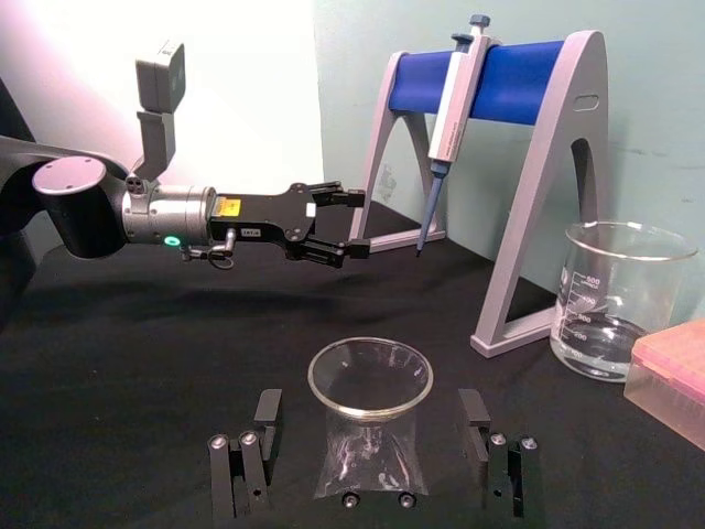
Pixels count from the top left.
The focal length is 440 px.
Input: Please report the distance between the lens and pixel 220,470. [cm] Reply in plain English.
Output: Pixel 220,470 sits 12.9 centimeters from the camera.
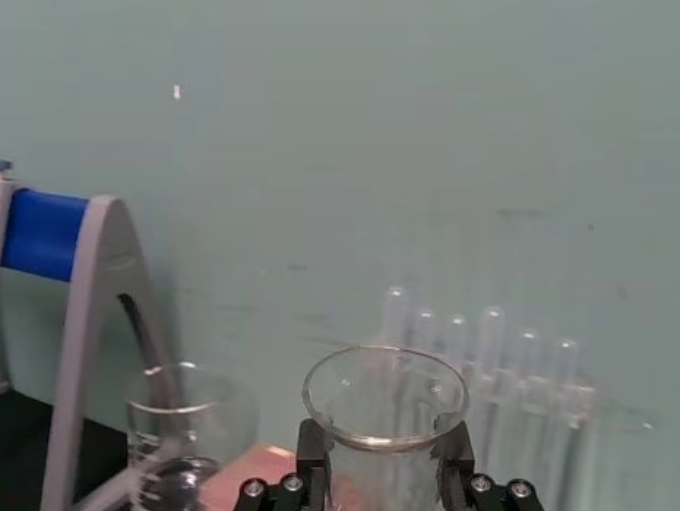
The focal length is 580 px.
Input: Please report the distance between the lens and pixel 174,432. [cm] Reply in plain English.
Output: Pixel 174,432 sits 45.3 centimeters from the camera.
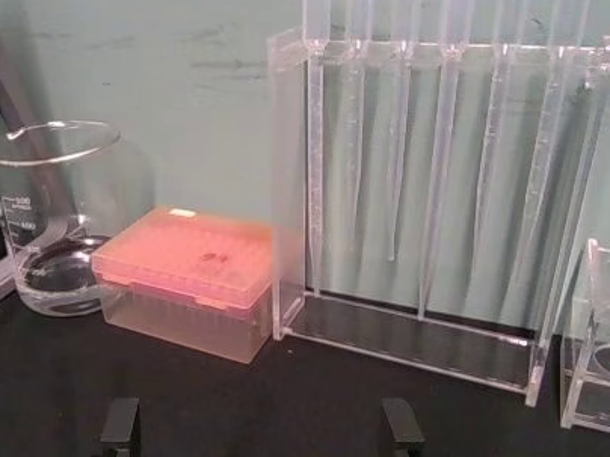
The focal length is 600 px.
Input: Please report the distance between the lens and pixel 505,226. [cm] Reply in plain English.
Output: Pixel 505,226 sits 36.7 centimeters from the camera.
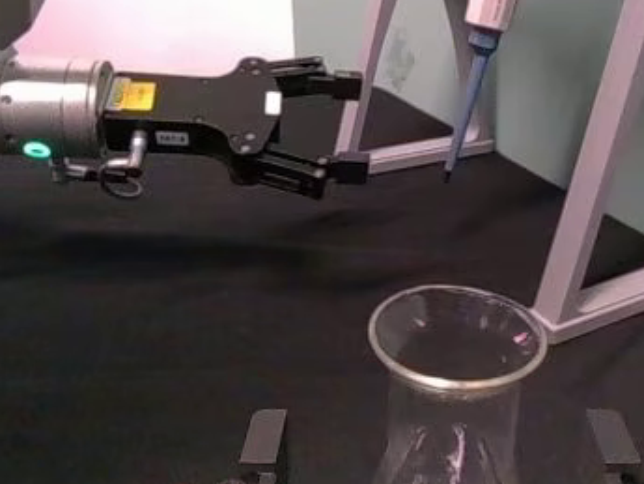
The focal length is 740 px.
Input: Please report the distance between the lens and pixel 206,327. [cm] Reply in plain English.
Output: Pixel 206,327 sits 45.6 centimeters from the camera.
